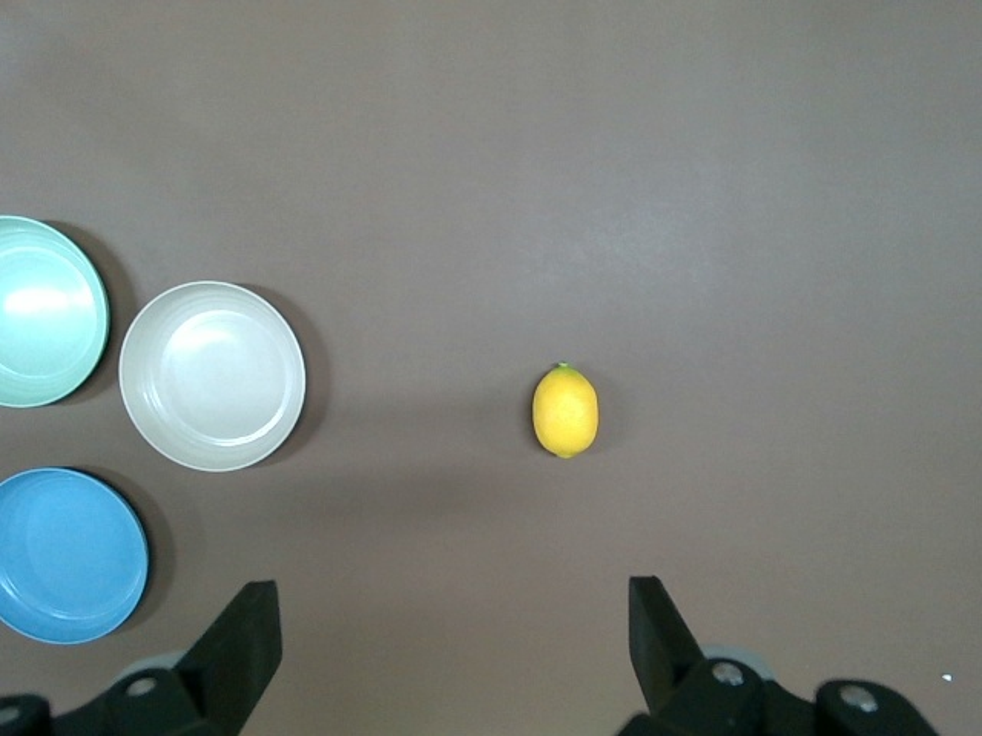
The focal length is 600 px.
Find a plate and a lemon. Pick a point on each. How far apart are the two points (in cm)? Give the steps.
Plate: pixel (212, 379), depth ≈ 62.2 cm
Lemon: pixel (563, 402), depth ≈ 55.6 cm
Gap across the image ≈ 36.2 cm
Depth gap = 62.2 - 55.6 = 6.6 cm
Total distance = √(gap across the image² + depth gap²) = √(36.2² + 6.6²) = 36.8 cm
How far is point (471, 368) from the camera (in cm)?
61.4
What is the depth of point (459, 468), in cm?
62.5
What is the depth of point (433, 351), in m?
0.614
